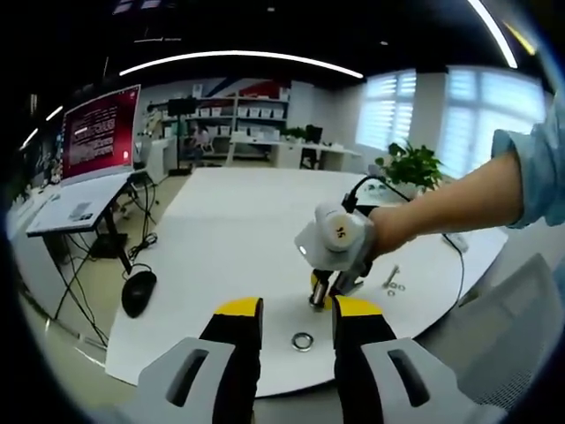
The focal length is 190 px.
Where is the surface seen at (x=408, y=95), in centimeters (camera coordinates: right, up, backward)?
(209.0, 216.5, -240.4)

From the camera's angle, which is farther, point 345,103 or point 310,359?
point 345,103

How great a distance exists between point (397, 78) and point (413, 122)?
115.2 centimetres

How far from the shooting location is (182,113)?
2915mm

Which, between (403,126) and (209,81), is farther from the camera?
(209,81)

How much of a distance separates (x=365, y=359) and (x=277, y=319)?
0.283 meters

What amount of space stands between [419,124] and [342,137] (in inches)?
104.46

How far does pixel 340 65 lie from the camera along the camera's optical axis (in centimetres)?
357.7

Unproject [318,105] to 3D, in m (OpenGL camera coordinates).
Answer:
(0.801, 3.468, -5.175)

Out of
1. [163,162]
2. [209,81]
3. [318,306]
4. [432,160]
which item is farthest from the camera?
[209,81]

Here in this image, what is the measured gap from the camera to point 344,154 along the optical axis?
343.7 centimetres

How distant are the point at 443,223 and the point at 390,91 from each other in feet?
13.420

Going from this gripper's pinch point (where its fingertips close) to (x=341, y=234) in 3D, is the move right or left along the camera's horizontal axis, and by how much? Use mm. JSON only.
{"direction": "right", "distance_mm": 48}

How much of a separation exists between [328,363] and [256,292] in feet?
0.635

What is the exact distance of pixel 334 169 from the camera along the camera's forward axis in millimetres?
3707

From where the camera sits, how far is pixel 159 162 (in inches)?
111.48

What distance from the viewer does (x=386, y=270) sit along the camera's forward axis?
17.24 inches

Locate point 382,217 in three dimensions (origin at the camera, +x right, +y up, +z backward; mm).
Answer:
(112, -3, -217)

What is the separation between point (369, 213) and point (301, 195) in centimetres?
61.7

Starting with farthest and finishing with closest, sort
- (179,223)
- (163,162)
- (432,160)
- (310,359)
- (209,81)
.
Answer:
(209,81) > (163,162) > (432,160) > (179,223) > (310,359)

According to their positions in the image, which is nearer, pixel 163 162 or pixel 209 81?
pixel 163 162

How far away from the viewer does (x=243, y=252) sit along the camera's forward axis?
45.2 centimetres

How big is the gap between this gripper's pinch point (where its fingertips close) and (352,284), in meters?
0.157

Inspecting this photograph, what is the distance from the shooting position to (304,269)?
1.388 feet

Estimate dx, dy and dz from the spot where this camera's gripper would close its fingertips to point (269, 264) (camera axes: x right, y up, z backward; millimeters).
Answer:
(-51, -63, -300)

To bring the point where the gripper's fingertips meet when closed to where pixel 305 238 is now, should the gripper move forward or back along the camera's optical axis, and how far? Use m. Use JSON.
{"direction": "forward", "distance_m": 0.095}

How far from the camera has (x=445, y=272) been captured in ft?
1.419
